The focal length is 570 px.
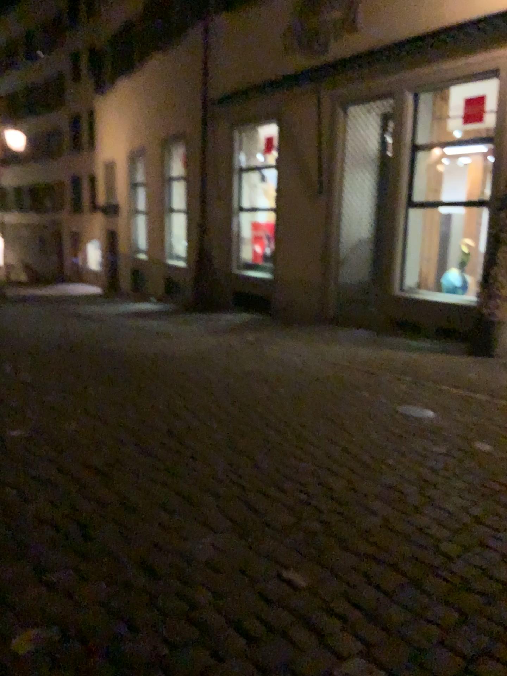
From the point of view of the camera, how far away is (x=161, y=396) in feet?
15.1

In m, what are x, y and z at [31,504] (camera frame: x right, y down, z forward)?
(-1.10, 0.87, 2.83)

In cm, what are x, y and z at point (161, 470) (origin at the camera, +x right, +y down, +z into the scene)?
(-53, 82, 332)

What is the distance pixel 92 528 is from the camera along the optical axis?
2.61 meters

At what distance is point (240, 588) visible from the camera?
222 cm

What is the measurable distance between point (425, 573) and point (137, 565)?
122cm

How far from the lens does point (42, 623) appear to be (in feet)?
6.56

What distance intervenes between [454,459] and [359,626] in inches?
81.6

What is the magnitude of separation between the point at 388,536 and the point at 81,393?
2.76 m

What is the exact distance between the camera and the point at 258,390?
193 inches

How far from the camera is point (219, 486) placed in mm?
3168

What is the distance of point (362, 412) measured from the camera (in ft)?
15.1

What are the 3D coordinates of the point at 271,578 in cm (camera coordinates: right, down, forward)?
(8, 101, 230)

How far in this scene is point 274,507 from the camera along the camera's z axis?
294 centimetres

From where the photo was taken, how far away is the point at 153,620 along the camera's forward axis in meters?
2.00

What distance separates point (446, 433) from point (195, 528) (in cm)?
242

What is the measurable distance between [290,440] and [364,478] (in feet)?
2.33
